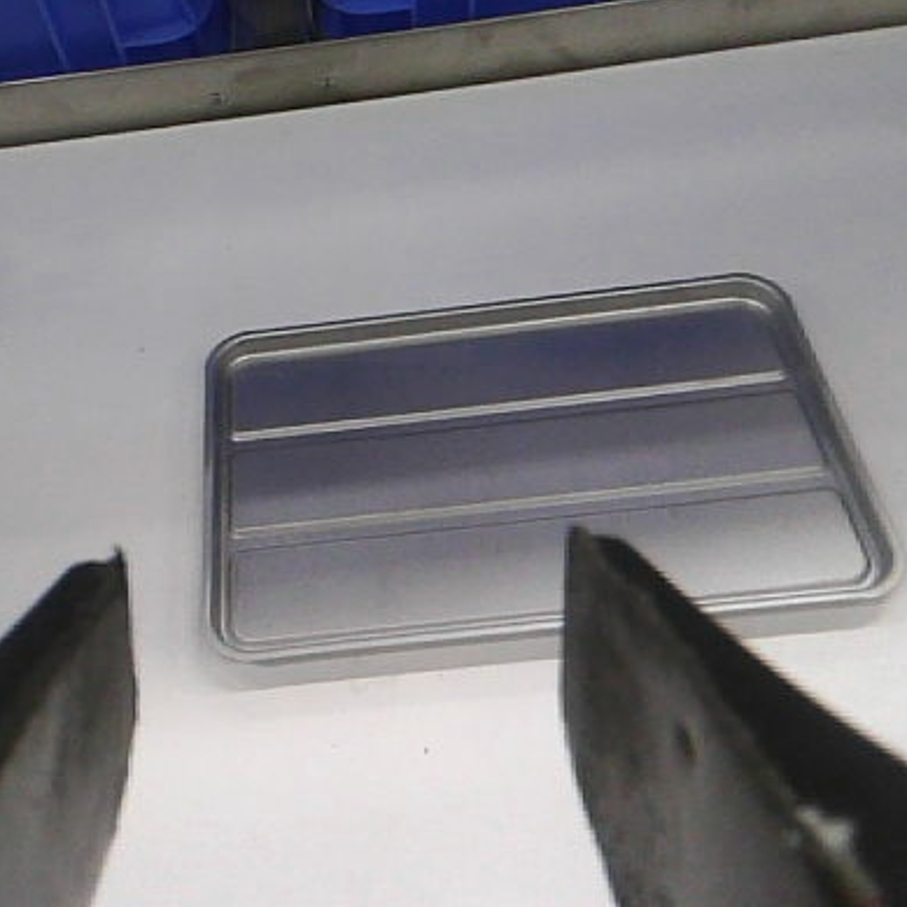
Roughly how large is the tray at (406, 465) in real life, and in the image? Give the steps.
Actual size ≈ 23.4 cm
Edge pixels: (209, 490), (848, 443)
Size in pixels = sqrt((848 - 209)^2 + (490 - 443)^2) = 641 px
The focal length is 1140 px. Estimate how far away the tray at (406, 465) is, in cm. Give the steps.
Depth = focal length * actual size / size in pixels = 1140 * 23.4 / 641 = 41.6 cm
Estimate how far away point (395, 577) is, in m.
0.402
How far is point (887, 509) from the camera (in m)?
0.400
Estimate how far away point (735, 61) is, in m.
0.571
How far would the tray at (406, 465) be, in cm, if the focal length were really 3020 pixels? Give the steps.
Depth = focal length * actual size / size in pixels = 3020 * 23.4 / 641 = 110.2 cm
